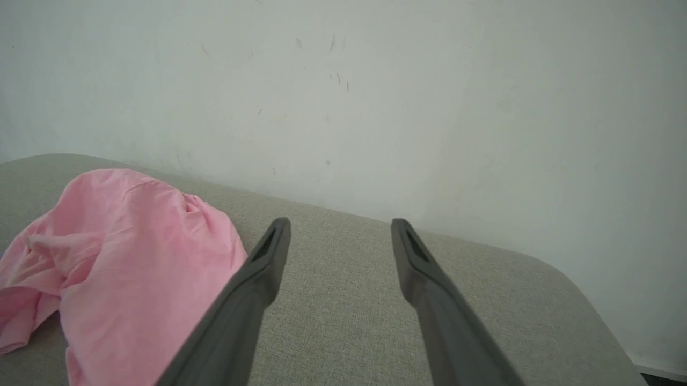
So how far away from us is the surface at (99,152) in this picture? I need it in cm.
71 centimeters.
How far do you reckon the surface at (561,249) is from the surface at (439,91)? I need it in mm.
391 millimeters.
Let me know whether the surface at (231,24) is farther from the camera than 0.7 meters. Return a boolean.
False
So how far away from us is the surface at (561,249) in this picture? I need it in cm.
50 centimeters.
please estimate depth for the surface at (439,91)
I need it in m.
0.44 meters.
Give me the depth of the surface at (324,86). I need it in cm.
48 centimeters.
